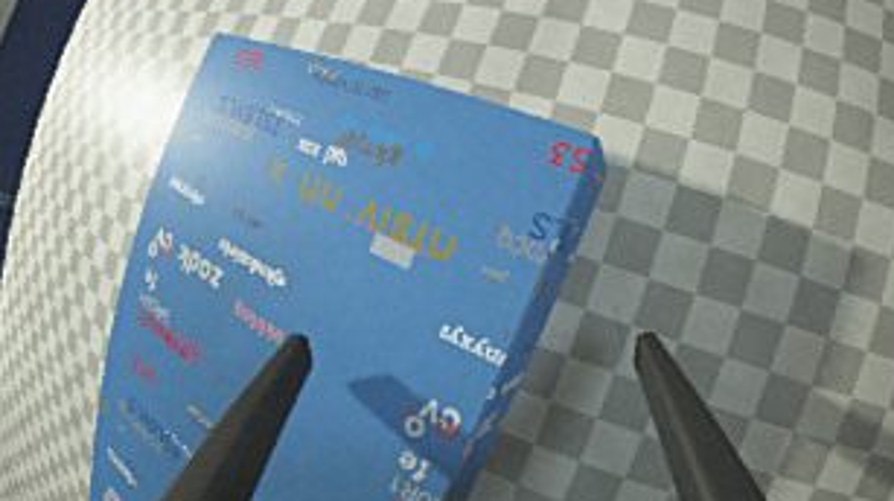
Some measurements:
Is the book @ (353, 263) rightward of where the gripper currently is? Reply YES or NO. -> NO
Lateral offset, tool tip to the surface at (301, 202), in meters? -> left by 0.052
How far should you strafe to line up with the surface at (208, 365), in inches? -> left by 3.6
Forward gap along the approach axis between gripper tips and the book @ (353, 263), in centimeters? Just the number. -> 1.6
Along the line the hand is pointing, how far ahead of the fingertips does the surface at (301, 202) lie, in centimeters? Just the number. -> 3.0
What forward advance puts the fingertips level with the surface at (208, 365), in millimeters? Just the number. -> 11
